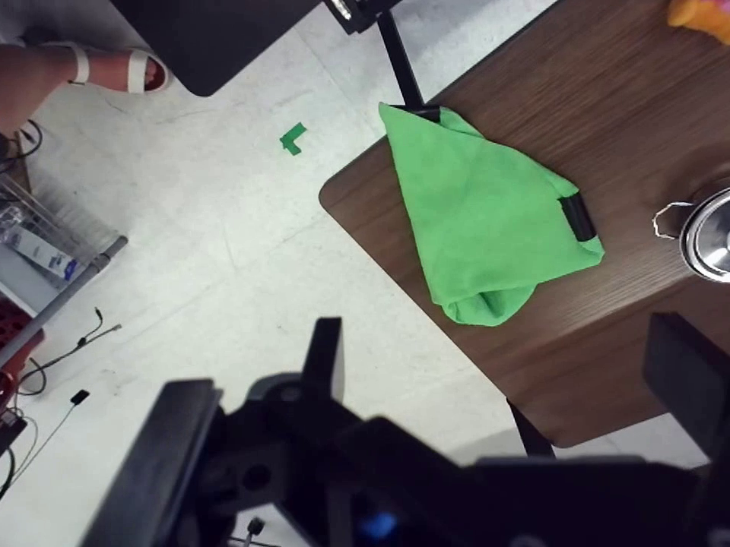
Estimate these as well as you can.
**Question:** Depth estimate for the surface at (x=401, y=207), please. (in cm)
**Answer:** 55.3 cm

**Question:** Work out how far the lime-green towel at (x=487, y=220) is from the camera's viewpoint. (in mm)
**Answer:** 529 mm

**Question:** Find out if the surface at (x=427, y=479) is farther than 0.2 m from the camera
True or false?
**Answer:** false

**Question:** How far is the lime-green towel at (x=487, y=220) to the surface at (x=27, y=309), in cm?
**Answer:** 132.9 cm

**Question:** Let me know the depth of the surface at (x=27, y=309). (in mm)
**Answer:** 1445 mm

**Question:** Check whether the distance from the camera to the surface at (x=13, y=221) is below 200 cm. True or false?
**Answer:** true

